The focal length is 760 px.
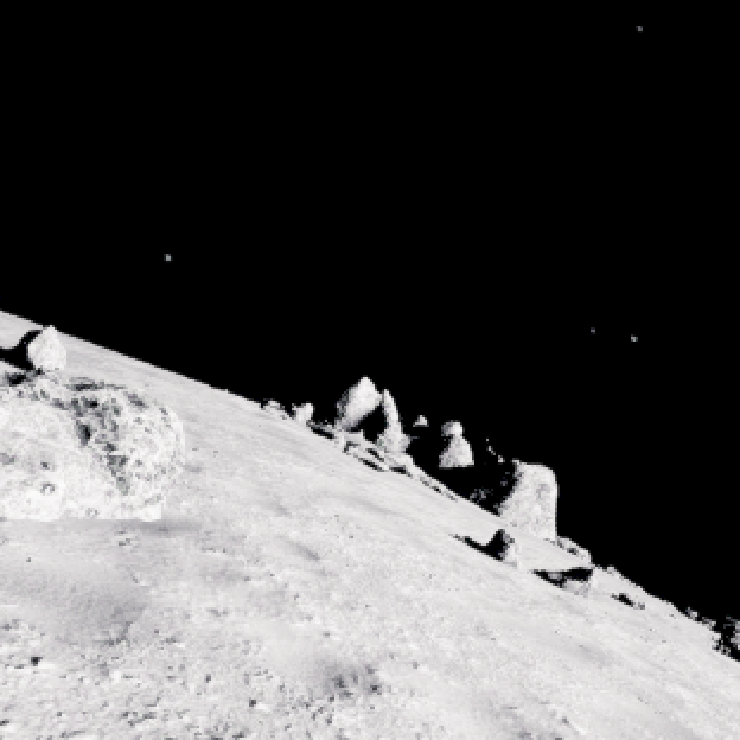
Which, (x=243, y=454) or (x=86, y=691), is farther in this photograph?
(x=243, y=454)

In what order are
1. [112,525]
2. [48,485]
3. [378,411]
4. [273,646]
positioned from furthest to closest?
1. [378,411]
2. [112,525]
3. [48,485]
4. [273,646]

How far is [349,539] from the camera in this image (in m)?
7.21

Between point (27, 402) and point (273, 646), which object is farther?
point (27, 402)

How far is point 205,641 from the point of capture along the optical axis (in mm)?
3350

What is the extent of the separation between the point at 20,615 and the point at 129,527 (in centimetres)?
186

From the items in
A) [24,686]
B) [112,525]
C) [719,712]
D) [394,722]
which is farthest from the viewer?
[719,712]

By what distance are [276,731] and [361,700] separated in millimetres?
734

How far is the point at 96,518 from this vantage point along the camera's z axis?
15.3ft

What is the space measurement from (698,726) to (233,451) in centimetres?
632

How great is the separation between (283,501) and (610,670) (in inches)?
141

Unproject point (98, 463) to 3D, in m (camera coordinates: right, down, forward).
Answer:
(-1.72, 0.63, 4.77)

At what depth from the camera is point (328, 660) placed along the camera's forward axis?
12.2 ft

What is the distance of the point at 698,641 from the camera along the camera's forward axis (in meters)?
11.8

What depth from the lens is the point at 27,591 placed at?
3.17 metres

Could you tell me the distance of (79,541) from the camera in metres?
4.11

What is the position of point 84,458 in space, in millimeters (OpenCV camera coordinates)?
(-1780, 588, 4694)

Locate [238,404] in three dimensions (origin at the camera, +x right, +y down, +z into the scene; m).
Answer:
(-3.09, 0.95, 17.88)

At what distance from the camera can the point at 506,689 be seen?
441cm

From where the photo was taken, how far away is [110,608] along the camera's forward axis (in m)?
3.33

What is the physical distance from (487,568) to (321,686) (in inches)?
248

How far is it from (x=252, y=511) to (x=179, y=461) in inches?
51.1
